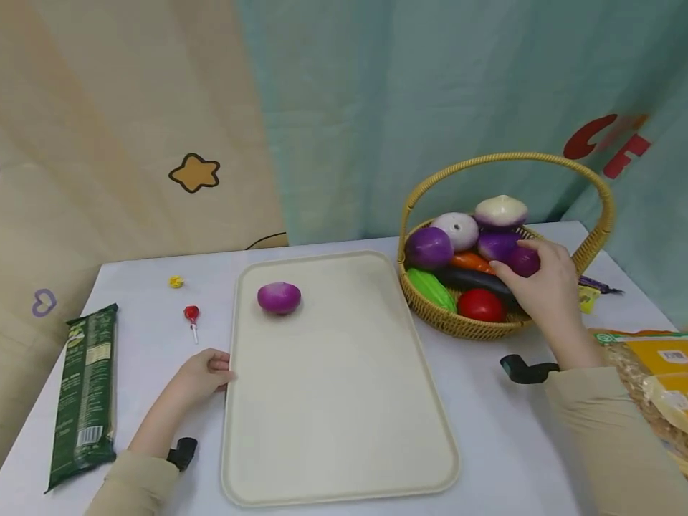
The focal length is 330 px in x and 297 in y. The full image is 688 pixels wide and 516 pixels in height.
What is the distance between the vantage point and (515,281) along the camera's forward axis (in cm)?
45.4

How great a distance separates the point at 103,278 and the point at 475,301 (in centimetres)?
71.4

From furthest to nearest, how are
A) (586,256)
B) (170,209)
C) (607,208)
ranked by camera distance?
(170,209), (586,256), (607,208)

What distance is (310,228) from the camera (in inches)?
26.93

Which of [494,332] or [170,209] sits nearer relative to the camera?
[494,332]

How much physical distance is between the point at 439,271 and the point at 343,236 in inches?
8.63

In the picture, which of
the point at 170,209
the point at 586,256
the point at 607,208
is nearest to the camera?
the point at 607,208

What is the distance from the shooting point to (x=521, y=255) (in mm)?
549

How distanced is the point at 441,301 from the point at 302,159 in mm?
338

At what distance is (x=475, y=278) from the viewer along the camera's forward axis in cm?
56.9

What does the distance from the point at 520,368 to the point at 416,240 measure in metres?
0.248

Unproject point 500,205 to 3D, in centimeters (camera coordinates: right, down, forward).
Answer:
(25.0, -9.4, 57.3)

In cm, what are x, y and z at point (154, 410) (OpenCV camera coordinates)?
(-22.7, 20.3, 37.6)

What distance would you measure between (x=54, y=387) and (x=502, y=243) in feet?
2.526

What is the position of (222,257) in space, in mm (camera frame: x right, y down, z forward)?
(-263, -1, 694)

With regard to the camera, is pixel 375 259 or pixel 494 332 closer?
pixel 494 332

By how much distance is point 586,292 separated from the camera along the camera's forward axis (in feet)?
1.962

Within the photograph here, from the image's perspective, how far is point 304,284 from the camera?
0.630 metres

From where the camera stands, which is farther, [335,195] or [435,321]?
[335,195]

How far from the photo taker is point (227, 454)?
42.8 centimetres

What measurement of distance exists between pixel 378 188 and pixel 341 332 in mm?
293

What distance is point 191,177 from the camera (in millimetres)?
547

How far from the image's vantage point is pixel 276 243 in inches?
27.96
